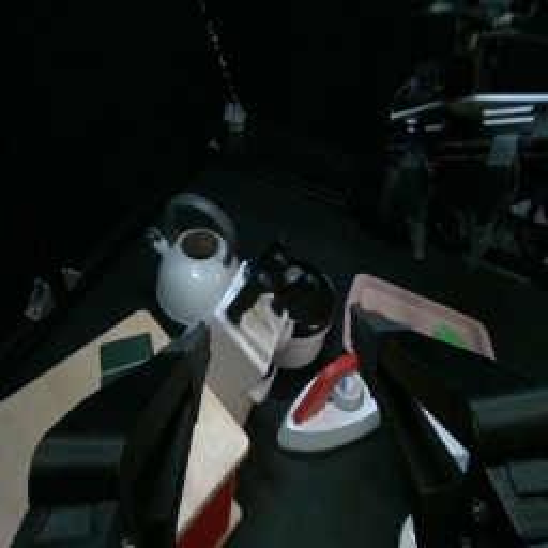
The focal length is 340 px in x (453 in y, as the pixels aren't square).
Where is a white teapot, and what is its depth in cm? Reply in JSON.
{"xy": [198, 266], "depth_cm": 39.5}
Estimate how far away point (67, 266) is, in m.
0.42
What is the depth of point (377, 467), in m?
0.35
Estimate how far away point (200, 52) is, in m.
0.59
